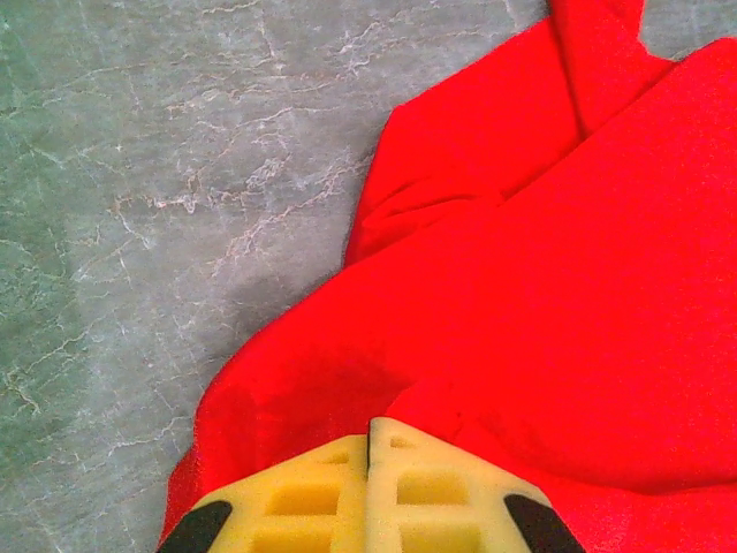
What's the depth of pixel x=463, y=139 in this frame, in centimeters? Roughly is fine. 24 cm
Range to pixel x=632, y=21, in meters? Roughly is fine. 0.26 m
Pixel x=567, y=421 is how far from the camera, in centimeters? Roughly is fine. 24 cm
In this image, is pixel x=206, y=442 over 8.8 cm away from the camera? yes
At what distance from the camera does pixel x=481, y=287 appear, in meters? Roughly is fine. 0.23 m
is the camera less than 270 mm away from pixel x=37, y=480 yes
